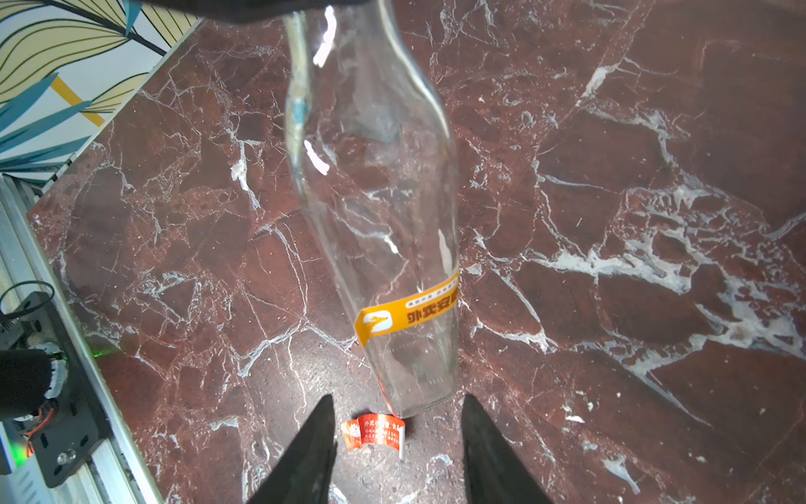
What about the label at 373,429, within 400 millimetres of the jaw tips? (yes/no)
Yes
